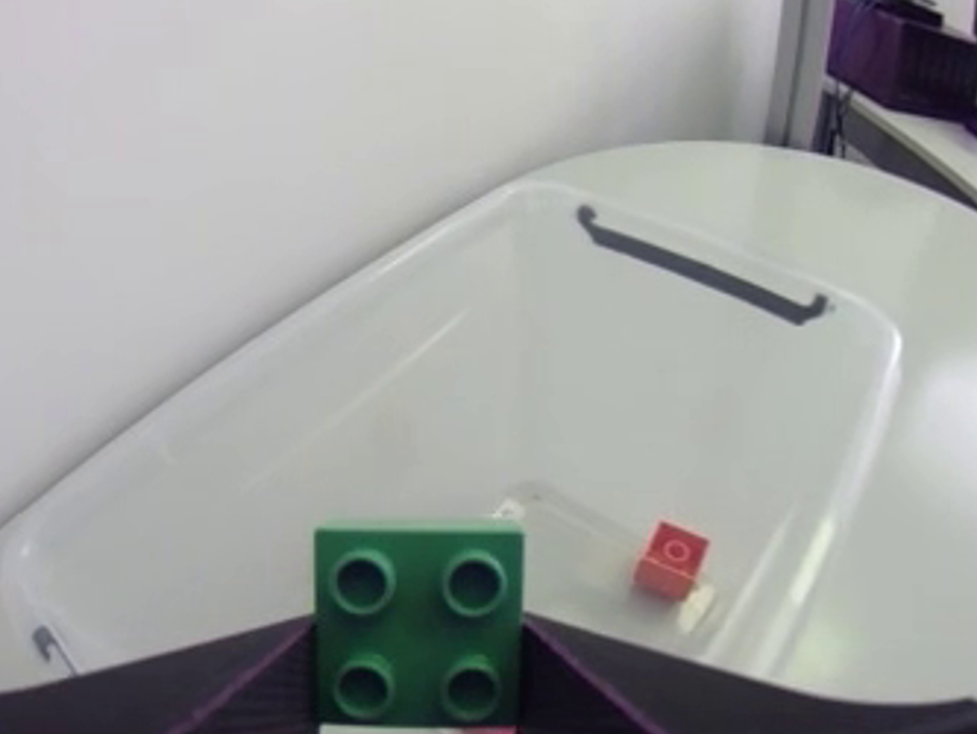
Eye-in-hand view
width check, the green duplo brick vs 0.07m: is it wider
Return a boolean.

False

